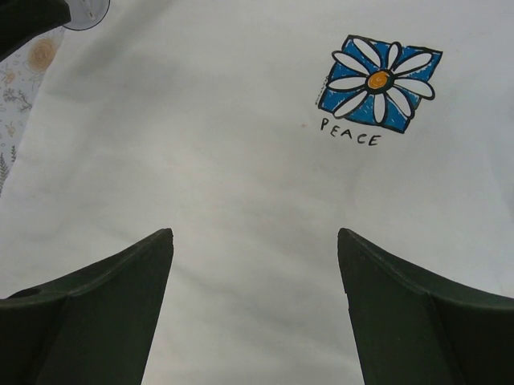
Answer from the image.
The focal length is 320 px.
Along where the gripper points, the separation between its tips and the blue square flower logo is 15.1 cm.
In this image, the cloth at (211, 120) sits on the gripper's left.
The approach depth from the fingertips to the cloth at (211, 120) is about 15.9 cm.
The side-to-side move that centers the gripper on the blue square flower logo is 9.7 cm right.
